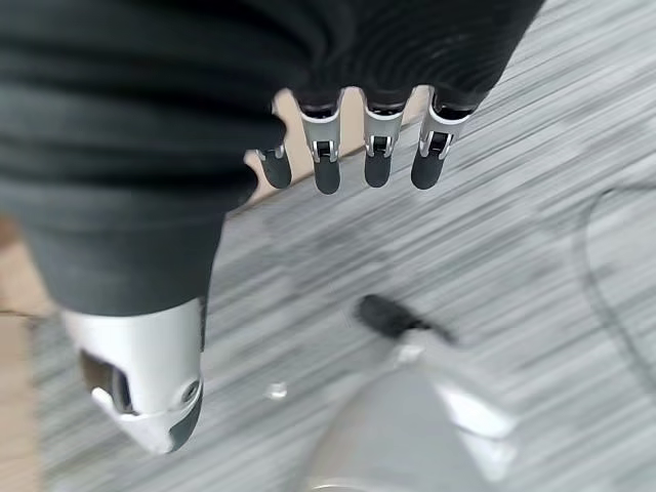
Operator: Out of the point at (379, 81) and the point at (499, 328), which is closer in?
Robot: the point at (379, 81)
Operator: What's the depth of the point at (514, 244) in this frame?
Robot: about 24 inches
Operator: I want to know how far the point at (608, 17) is from the camera.
Robot: about 25 inches
Operator: What distance separates the point at (621, 254) from the camera?
Robot: about 23 inches
